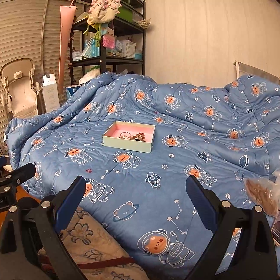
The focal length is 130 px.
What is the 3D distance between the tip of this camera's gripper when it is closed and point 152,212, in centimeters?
21.3

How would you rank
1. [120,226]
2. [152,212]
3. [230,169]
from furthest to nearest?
[230,169]
[152,212]
[120,226]

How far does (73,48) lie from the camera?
39.80 inches

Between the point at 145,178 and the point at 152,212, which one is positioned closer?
the point at 152,212

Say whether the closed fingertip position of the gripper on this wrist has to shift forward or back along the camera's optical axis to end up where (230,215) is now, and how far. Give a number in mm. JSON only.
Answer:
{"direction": "back", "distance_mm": 73}

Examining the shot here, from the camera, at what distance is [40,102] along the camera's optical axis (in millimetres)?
1261

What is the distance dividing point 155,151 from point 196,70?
128.4 centimetres

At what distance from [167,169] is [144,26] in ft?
5.400

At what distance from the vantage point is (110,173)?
15.96 inches

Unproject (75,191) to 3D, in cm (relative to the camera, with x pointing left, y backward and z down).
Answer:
(5.0, -8.9, 4.0)

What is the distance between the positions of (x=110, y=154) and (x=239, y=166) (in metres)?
0.517

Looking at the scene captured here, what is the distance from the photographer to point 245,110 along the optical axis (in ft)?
2.065

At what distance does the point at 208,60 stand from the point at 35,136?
1699mm

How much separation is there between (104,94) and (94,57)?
515 millimetres

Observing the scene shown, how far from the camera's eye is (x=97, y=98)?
0.728 m

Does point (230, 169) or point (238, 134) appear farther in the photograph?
point (238, 134)

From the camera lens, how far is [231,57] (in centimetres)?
99.3

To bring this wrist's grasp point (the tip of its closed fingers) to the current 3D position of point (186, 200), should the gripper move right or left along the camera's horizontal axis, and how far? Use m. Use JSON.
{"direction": "right", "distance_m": 0.131}

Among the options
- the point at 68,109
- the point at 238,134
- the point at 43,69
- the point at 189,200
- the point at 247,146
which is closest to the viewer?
the point at 189,200

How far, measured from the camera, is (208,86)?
1.294m

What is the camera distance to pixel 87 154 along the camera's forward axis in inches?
18.71

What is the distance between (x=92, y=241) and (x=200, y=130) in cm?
70.8

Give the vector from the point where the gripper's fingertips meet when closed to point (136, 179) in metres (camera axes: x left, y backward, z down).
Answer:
(0.006, -0.257, 0.082)

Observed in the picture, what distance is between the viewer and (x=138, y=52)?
1401 millimetres

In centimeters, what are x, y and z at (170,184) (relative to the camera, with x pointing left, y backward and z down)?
(-9.1, -36.9, 13.2)

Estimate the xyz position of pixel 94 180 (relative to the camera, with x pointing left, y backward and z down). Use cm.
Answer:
(13.5, -36.2, 12.0)

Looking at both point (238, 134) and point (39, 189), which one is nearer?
point (39, 189)
